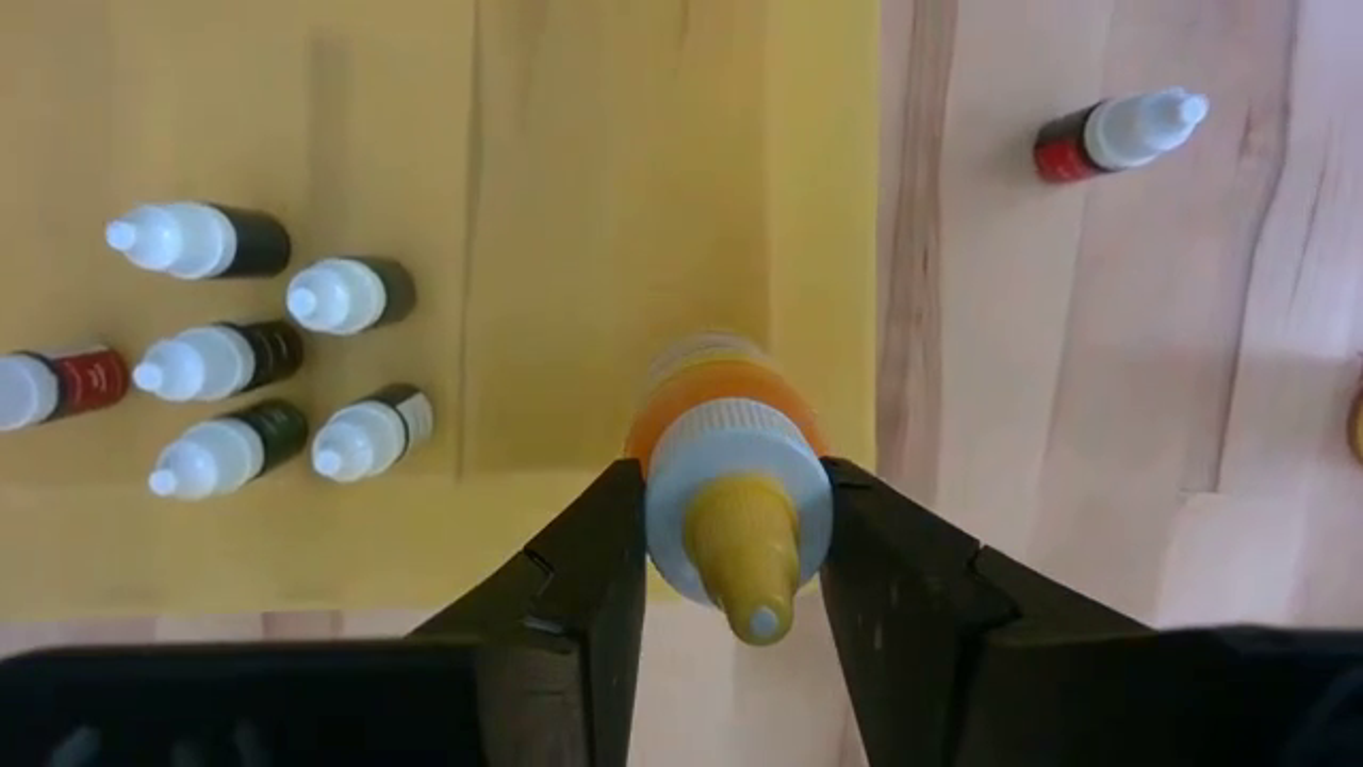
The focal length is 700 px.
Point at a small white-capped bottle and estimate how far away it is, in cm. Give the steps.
Pixel: (375, 427)
Edge pixels: (355, 402), (389, 466)
Size in the image = √((389 − 355)² + (466 − 402)²) = 72 px
Physical size ≈ 1.7 cm
Distance from the camera = focal length × physical size / size in the image = 700 × 1.7 / 72 = 16.5 cm
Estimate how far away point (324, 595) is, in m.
0.21
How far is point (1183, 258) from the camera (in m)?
0.20
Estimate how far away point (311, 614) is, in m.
0.21
